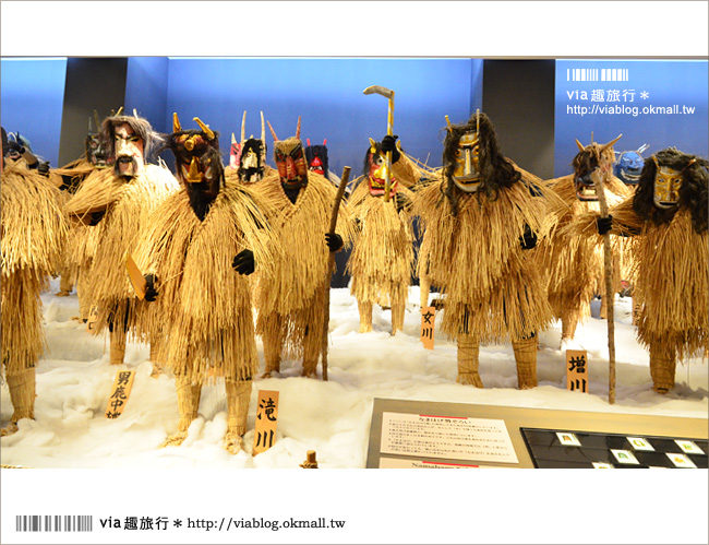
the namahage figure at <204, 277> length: 192cm.
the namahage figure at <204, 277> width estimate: 68cm.
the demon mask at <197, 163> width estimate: 26cm.
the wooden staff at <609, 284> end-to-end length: 138cm.
